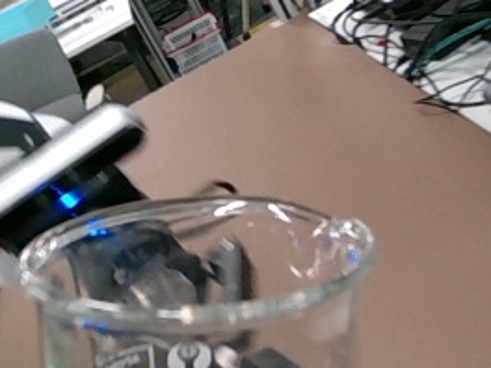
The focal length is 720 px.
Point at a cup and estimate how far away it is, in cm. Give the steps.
Pixel: (198, 316)
Edge pixels: (45, 365), (352, 365)
Span in pixels = 352 - 45 = 307 px
Physical span ≈ 4.4 cm
Depth = focal length × physical span / span in pixels = 720 × 4.4 / 307 = 10.3 cm
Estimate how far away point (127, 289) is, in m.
0.13
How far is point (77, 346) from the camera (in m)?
0.10
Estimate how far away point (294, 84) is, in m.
1.21
